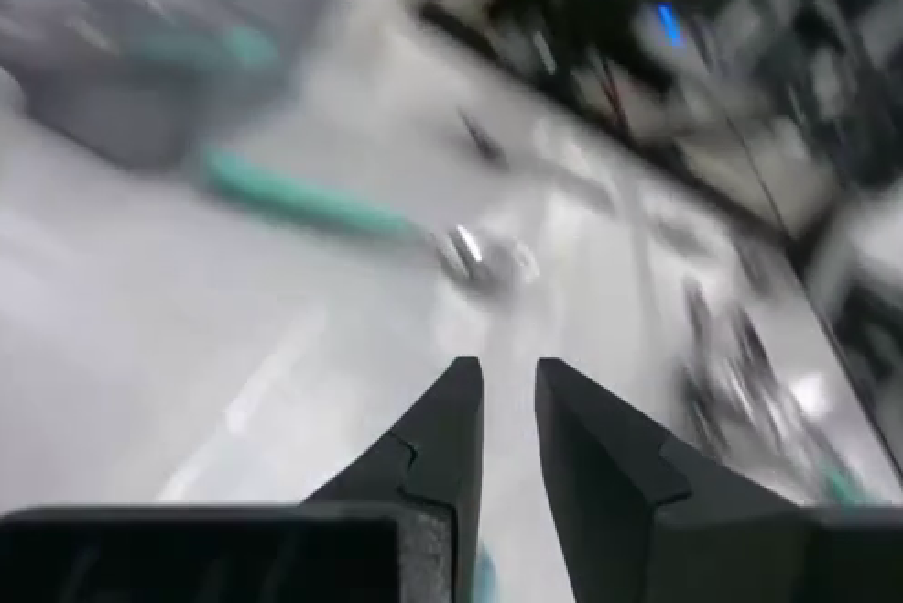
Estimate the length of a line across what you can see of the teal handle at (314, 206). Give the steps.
True size ≈ 10.0 cm
Edge pixels: (205, 166), (396, 236)
Size in pixels = √((396 - 205)² + (236 - 166)²) = 203 px
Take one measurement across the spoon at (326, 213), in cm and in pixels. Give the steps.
True size ≈ 18.4 cm
Edge pixels: (205, 176), (529, 276)
Size in pixels = √((529 - 205)² + (276 - 176)²) = 339 px
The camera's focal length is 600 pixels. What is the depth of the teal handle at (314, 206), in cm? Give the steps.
Depth = focal length × true size / size in pixels = 600 × 10.0 / 203 = 29.6 cm
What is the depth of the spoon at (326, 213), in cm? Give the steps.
Depth = focal length × true size / size in pixels = 600 × 18.4 / 339 = 32.6 cm
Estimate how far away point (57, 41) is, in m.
0.288
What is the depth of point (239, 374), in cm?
21.4
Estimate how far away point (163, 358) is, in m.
0.205
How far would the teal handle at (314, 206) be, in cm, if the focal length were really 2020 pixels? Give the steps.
Depth = focal length × true size / size in pixels = 2020 × 10.0 / 203 = 99.5 cm
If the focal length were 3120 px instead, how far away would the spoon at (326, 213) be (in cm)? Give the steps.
Depth = focal length × true size / size in pixels = 3120 × 18.4 / 339 = 169.3 cm
